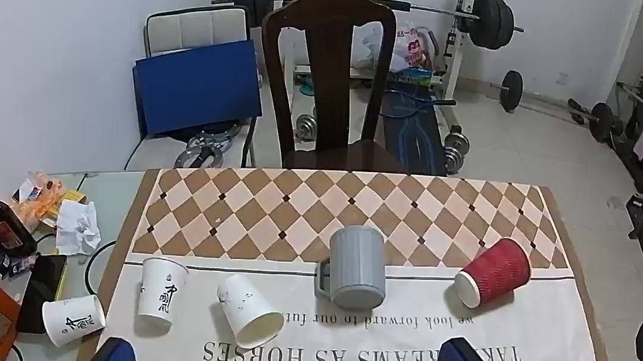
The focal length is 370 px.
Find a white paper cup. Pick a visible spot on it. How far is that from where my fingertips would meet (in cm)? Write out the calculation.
Where the fingertips would meet: at (283, 328), depth ≈ 13.1 cm
White paper cup: at (249, 310), depth ≈ 46.8 cm
Ahead = object depth - fingertip depth = 46.8 - 13.1 = 33.7 cm
Right of the fingertips ≈ -4.5 cm
Down from the fingertips ≈ 6.6 cm
Total distance = √(ahead² + right² + down²) = √(33.7² + (-4.5)² + 6.6²) = 34.6 cm
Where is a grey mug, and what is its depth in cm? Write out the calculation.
Position in the image: (357, 268)
Edge pixels: (350, 226), (350, 310)
Size in the image = 310 - 226 = 84 px
Real size ≈ 12.1 cm
Distance from the camera = focal length · real size / size in the image = 370 · 12.1 / 84 = 53.3 cm
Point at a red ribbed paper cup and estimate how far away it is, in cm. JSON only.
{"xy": [493, 273], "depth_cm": 48.6}
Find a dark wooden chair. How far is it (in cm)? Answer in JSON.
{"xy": [333, 79], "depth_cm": 107.7}
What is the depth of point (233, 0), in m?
1.73
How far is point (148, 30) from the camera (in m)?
1.19
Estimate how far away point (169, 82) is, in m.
1.21
